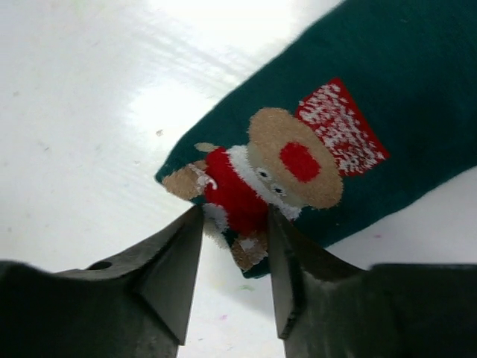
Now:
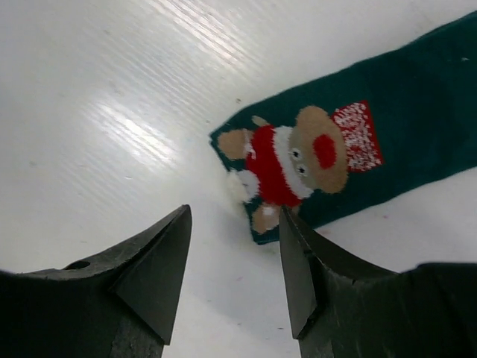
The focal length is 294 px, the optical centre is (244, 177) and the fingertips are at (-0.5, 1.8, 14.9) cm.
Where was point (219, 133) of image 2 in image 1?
[161, 178]
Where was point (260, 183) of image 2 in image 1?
[229, 215]
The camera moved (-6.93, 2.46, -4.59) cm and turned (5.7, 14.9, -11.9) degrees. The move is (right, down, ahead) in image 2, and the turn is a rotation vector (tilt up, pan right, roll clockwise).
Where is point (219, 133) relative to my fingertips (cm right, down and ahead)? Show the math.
In image 1: (161, 178)
Lens distortion: small
With the camera's turn undone = (161, 178) rotated by (-5.7, -14.9, 11.9) degrees = (68, 181)
Parallax in x = 68 - 219 = -151 px
Pixels from centre = 68 - 244 = -176 px
Depth = (focal length * move right - pixels from centre * move ahead) / parallax = (294 * (-6.93) - (-176) * (-4.59)) / (-151) = (-2037.42 - 807.84) / (-151) = -2845.26 / (-151) = 18.8 cm
Right of the camera = (x - centre x) * depth / focal length = (219 - 244) * 18.8 / 294 = -1.6 cm
Down from the camera = (y - centre y) * depth / focal length = (133 - 177) * 18.8 / 294 = -2.8 cm
Offset = (right, down, depth) - fingertips = (-1.6, -2.8, 18.8) - (-0.5, 1.8, 14.9) = (-1.1, -4.6, 3.9) cm
Between the fingers? no
